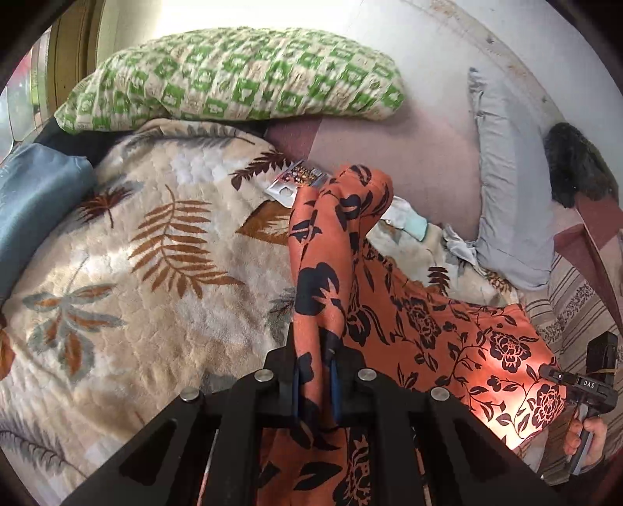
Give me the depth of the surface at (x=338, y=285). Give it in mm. The depth is 101 mm.
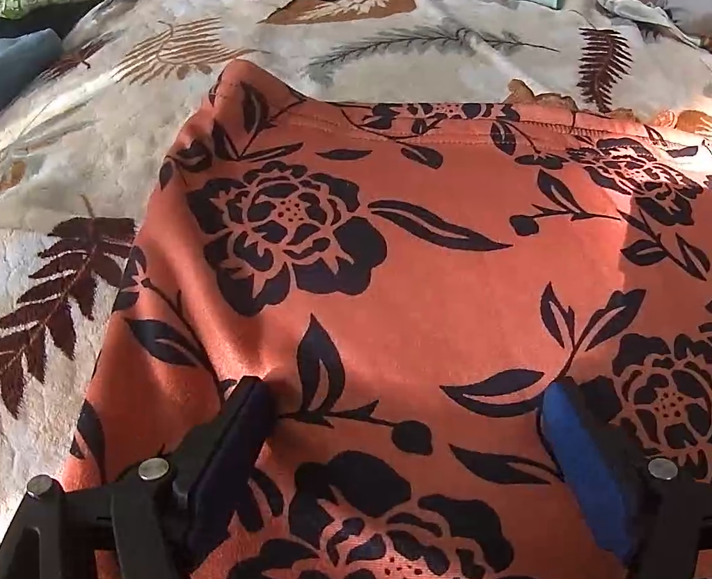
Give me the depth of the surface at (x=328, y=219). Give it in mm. The depth is 151 mm.
